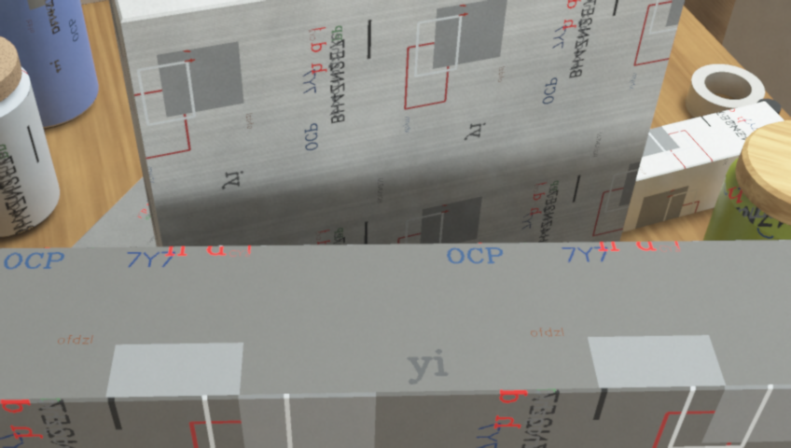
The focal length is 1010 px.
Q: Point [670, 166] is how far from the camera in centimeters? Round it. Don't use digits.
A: Fifty-nine centimetres.
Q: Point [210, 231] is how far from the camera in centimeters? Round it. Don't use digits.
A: Thirty-six centimetres.
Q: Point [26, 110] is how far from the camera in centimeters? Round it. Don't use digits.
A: Fifty-five centimetres.
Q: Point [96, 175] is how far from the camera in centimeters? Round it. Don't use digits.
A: Sixty-three centimetres.
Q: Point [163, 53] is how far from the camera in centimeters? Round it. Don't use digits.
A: Thirty centimetres.
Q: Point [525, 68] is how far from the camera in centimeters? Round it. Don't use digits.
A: Thirty-five centimetres.
